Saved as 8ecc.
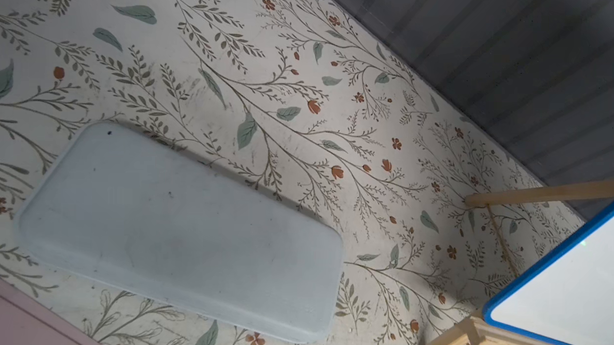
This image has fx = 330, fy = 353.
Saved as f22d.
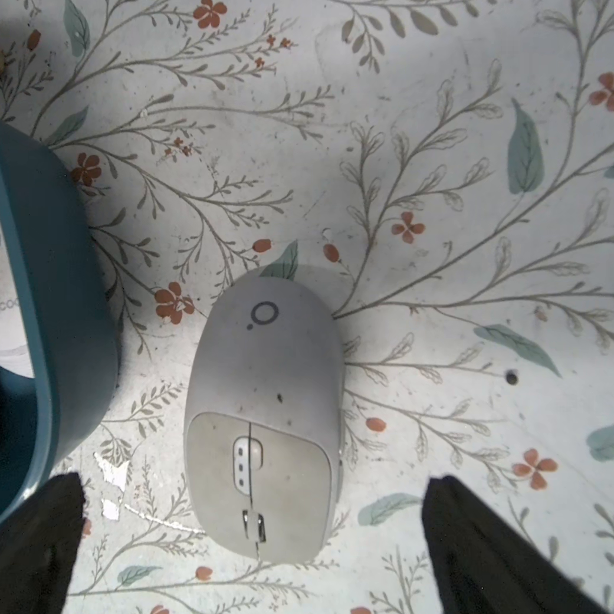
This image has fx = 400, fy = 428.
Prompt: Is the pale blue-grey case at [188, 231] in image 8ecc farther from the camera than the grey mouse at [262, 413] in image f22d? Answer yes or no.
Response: Yes

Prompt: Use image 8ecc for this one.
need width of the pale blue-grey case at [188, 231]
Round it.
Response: 10 centimetres

